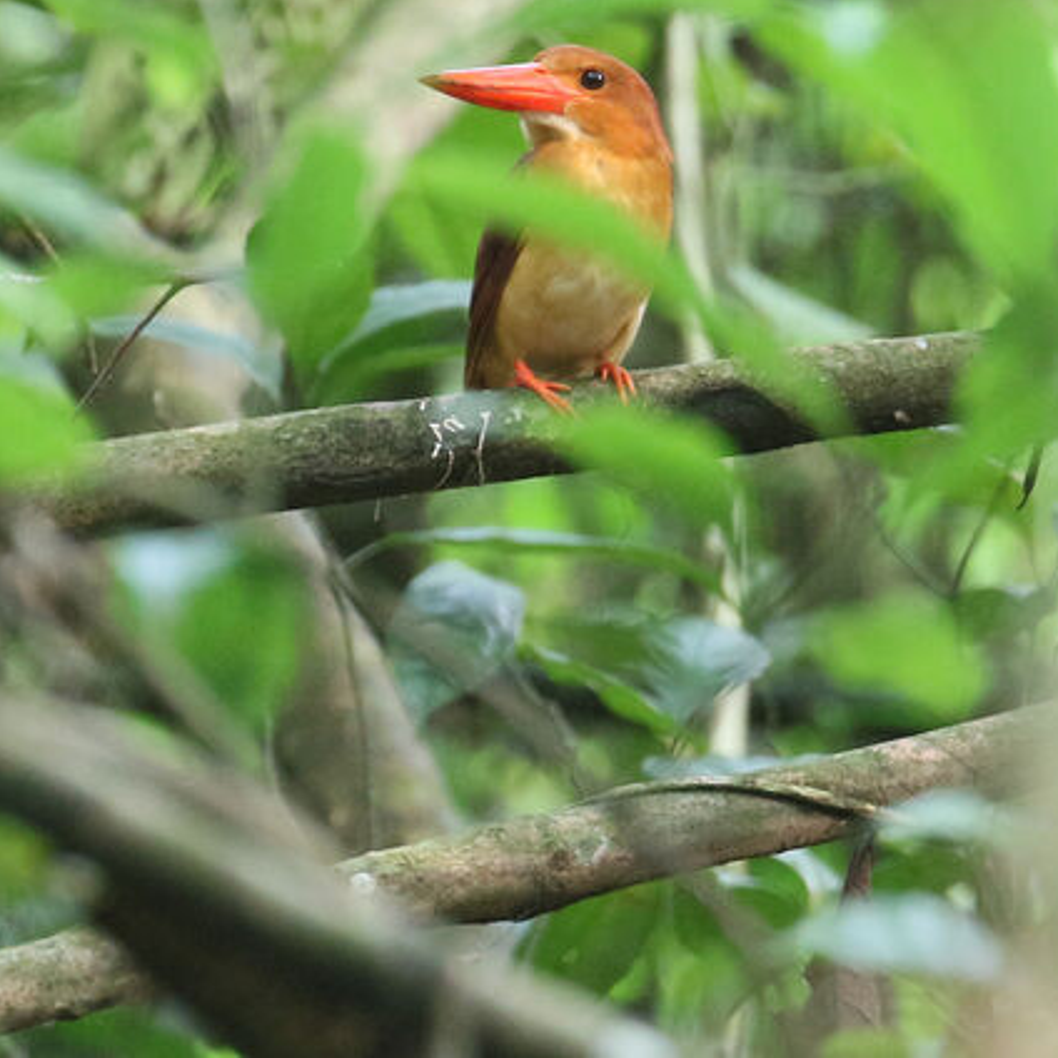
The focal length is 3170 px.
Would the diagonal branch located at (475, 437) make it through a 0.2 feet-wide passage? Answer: Yes.
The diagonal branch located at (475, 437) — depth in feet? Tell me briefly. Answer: Maybe 4.7 feet.
